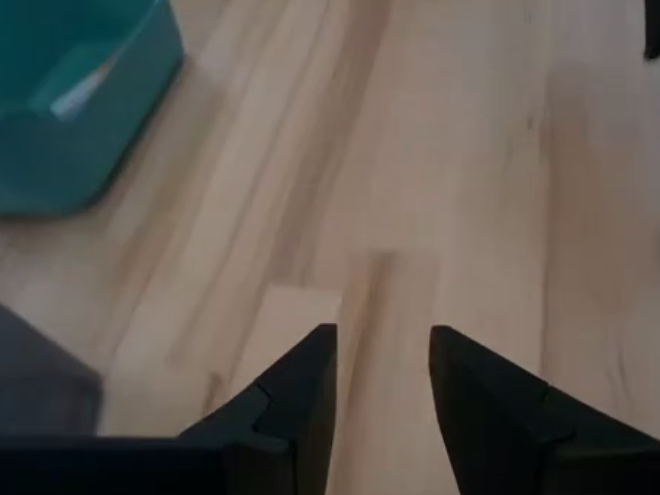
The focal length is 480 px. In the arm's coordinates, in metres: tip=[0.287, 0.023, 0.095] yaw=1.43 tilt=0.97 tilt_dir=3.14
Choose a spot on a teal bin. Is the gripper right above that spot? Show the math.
Teal bin: pixel (18, 90)
Where the gripper would land: (422, 457)
Gap right in the picture: about -0.283 m
Gap up in the picture: about 0.275 m
Picture right, in the arm's axes = (cos(yaw), sin(yaw)) = (cos(1.43), sin(1.43)) = (0.140, 0.990)
Picture up, in the arm's axes = (-sin(yaw), cos(yaw)) = (-0.990, 0.140)
Move = gap right * picture right + gap up * picture up = -0.283 * (0.140, 0.990) + 0.275 * (-0.990, 0.140) = (-0.312, -0.242) m
New position = tip + move = (0.287, 0.023) + (-0.312, -0.242) = (-0.025, -0.219) m
Distance to move = sqrt((-0.312)^2 + (-0.242)^2) = 0.395 m
Lined up (within 0.02 m)? 0.395 >= 0.02, so no
